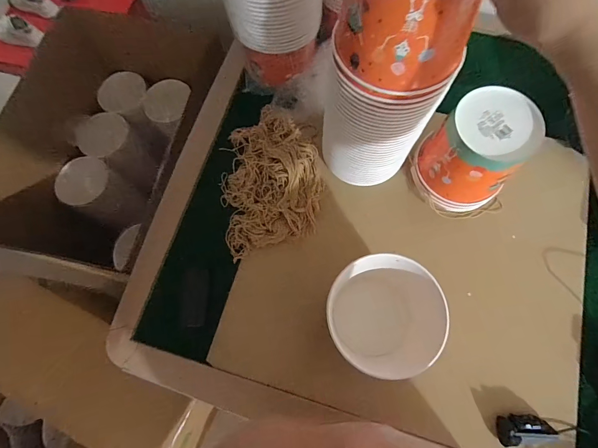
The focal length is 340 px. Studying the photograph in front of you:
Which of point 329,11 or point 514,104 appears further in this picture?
point 329,11

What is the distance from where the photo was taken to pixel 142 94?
3.644ft

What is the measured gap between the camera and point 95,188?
1.055 m

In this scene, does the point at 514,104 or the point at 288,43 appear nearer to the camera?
the point at 514,104

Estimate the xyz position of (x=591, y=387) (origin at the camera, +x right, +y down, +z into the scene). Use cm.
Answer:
(48.7, 27.2, 55.7)

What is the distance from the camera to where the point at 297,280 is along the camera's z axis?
0.617m

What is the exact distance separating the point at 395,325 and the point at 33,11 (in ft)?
7.183

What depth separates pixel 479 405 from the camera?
54.2 centimetres

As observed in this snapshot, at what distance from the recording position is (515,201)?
635mm

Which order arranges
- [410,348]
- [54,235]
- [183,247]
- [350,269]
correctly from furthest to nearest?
[54,235] > [183,247] > [410,348] > [350,269]

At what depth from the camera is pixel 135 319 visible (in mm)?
582

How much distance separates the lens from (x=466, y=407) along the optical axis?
1.765 feet

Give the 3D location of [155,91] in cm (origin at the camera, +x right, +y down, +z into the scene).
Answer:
(-48.3, -44.8, 112.8)

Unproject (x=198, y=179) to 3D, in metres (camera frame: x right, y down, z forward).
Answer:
(-0.195, -0.087, 0.650)

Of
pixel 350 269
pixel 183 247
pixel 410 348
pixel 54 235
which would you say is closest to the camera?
pixel 350 269

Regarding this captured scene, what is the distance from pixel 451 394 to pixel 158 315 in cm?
50.9

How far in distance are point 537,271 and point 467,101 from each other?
0.346 m

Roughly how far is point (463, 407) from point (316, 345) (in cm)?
25.3

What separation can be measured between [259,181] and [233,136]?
121 mm

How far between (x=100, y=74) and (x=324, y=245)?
1.029m

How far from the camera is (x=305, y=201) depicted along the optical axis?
61.6 cm

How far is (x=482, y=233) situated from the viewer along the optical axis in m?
0.692

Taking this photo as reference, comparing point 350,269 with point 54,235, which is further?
point 54,235
